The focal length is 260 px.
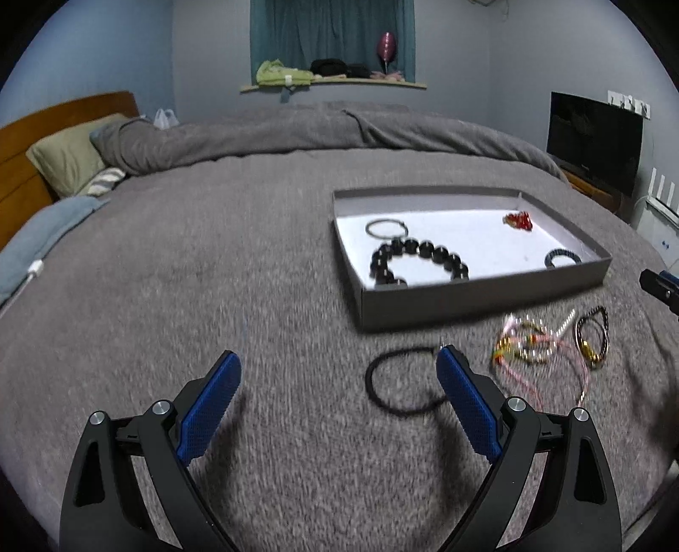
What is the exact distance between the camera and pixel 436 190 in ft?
1.004

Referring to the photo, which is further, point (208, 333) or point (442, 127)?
point (442, 127)

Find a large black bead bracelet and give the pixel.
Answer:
(418, 259)

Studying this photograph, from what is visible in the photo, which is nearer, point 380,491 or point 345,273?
point 380,491

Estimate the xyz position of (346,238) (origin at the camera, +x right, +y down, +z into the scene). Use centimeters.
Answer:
(0.7, -4.4, 26.8)

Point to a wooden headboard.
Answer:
[25, 140]

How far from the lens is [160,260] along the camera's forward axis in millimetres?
259

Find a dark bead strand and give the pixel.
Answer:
[594, 335]

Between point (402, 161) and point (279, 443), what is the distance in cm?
60.9

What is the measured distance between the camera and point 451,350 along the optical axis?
103 millimetres

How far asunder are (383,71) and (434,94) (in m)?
0.705

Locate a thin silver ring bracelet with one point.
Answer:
(386, 228)

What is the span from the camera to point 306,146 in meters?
0.694

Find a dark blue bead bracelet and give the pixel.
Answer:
(562, 257)

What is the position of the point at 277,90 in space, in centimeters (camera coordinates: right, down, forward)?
(-52.4, -160.6, 173.7)

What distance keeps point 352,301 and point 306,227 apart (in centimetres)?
14.1

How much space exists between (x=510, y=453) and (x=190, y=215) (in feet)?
1.471

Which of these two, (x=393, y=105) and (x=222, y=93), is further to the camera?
(x=222, y=93)

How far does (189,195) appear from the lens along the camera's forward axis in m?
0.449

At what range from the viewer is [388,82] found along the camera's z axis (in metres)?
1.772

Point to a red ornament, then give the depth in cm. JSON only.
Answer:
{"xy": [517, 221], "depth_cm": 28.0}

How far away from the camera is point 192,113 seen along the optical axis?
172.0 centimetres

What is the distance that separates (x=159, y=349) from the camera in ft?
0.489
